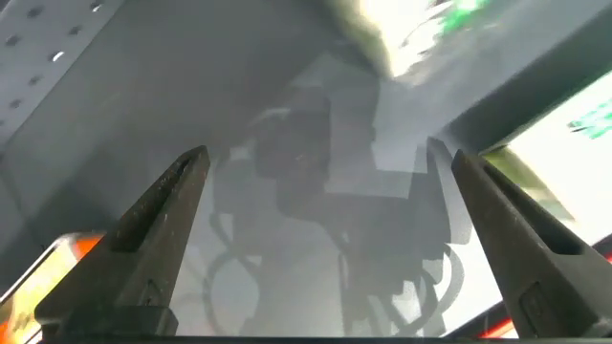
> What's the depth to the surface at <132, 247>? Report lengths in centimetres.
Approx. 8.4 cm.
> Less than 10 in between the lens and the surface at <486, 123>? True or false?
True.
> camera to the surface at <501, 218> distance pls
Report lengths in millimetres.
Approx. 96 mm.
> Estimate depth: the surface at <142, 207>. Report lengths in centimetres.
Approx. 9.2 cm.
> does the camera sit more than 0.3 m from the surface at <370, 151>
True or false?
False.
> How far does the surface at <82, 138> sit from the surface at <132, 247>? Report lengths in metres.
Approx. 0.190 m.
